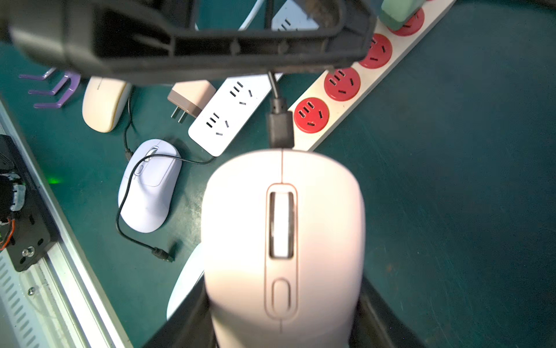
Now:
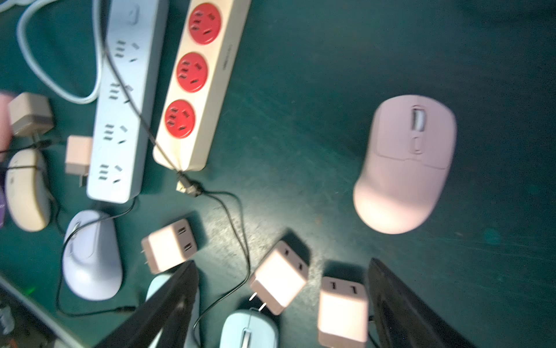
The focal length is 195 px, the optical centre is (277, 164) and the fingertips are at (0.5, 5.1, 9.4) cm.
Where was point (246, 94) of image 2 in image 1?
[370, 126]
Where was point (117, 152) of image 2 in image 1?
[233, 109]
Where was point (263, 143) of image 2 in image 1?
[366, 173]
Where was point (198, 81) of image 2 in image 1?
[346, 94]
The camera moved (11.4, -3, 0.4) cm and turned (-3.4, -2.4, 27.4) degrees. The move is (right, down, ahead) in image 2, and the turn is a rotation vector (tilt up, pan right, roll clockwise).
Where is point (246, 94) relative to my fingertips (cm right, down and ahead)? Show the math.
In image 1: (370, 126)
Lens distortion: small
Without the rotation = (370, 126) rotated by (3.4, 2.4, -27.4) degrees = (350, 71)
Shift in x = 350 - 246 = 104 px
Pixels from centre = 350 - 277 = 73 px
Depth = (focal length · move right - pixels from centre · move ahead) / shift = (195 · 11.4 - 73 · 0.4) / 104 = (2223 - 29.2) / 104 = 2193.8 / 104 = 21.1 cm
Right of the camera ≈ -3.4 cm
Down from the camera ≈ -7.0 cm
From the fingertips = (right, down, depth) - fingertips = (-3.4, -7.0, 21.1) - (0.5, 5.1, 9.4) = (-3.9, -12.1, 11.7) cm
Between the fingers? no
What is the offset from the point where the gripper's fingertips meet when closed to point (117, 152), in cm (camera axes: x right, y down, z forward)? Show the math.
In image 1: (233, 109)
Lens distortion: small
Without the rotation = (233, 109) rotated by (3.4, 2.4, -27.4) degrees = (218, 122)
Shift in x = 218 - 117 = 101 px
Pixels from centre = 218 - 277 = -59 px
Depth = (focal length · move right - pixels from centre · move ahead) / shift = (195 · 11.4 - (-59) · 0.4) / 101 = (2223 - (-23.6)) / 101 = 2246.6 / 101 = 22.2 cm
Right of the camera ≈ -18.4 cm
Down from the camera ≈ -1.2 cm
From the fingertips = (right, down, depth) - fingertips = (-18.4, -1.2, 22.2) - (0.5, 5.1, 9.4) = (-18.9, -6.3, 12.8) cm
Between the fingers? no
